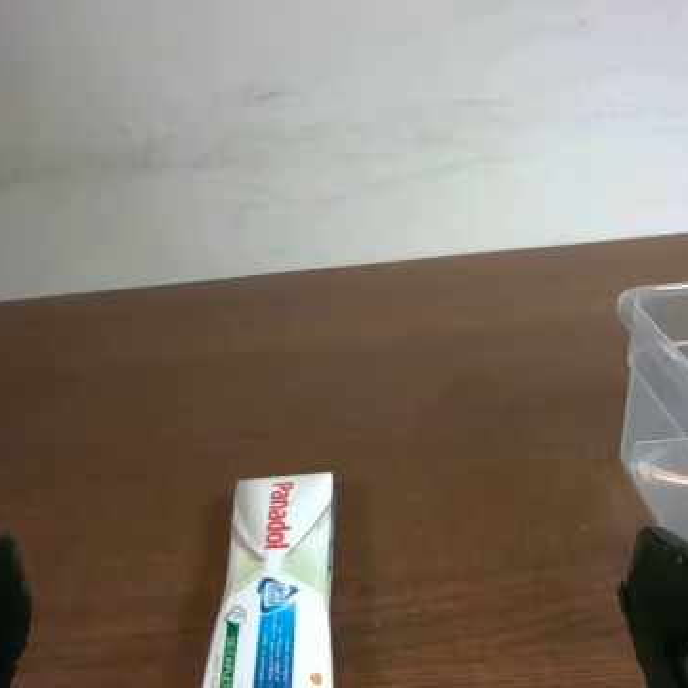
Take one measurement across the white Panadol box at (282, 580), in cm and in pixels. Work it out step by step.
Actual span ≈ 4.4 cm
Endpoints: (227, 580), (328, 581)
Span in the image = sqrt((328 - 227)^2 + (581 - 580)^2) = 101 px
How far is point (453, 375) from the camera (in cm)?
44.2
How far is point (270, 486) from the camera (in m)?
0.317
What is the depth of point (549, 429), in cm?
38.1
